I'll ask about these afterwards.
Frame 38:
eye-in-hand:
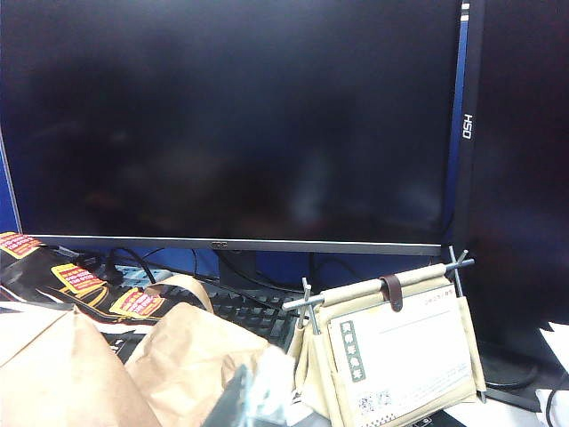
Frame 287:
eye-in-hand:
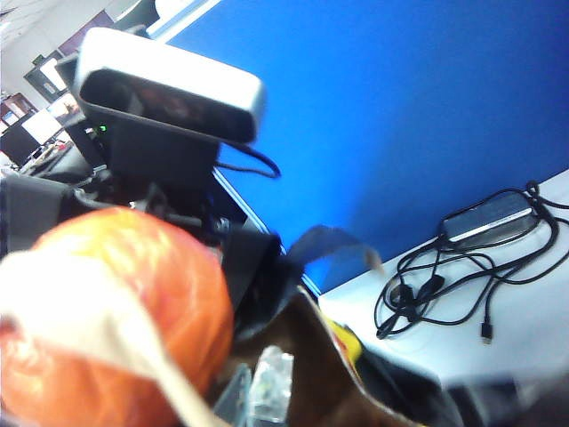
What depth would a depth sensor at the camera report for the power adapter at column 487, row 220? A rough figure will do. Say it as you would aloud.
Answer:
fifty-six centimetres
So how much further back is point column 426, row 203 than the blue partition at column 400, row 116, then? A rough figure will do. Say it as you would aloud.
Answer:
eight centimetres
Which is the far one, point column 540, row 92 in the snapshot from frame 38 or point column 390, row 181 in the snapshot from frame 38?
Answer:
point column 390, row 181 in the snapshot from frame 38
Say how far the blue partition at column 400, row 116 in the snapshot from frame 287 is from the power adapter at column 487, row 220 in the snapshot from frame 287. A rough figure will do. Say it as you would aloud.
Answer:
nineteen centimetres
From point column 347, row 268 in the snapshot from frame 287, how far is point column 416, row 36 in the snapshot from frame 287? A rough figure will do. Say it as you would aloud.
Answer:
thirty-five centimetres
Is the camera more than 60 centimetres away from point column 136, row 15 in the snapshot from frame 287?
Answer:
yes
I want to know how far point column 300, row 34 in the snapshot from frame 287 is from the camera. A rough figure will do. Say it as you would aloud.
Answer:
forty-four centimetres
